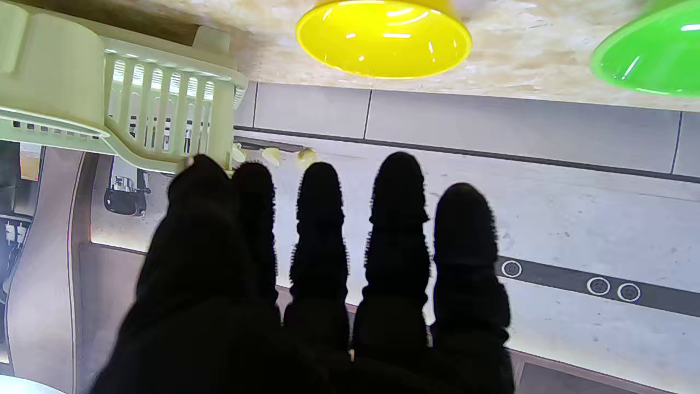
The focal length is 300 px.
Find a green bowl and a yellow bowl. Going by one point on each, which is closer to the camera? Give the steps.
Green bowl: pixel (645, 61), depth ≈ 21.2 cm
Yellow bowl: pixel (390, 40), depth ≈ 28.7 cm
Depths: 21.2 < 28.7
Closer: green bowl
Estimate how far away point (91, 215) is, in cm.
73.2
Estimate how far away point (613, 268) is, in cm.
48.1
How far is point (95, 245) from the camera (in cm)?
74.7
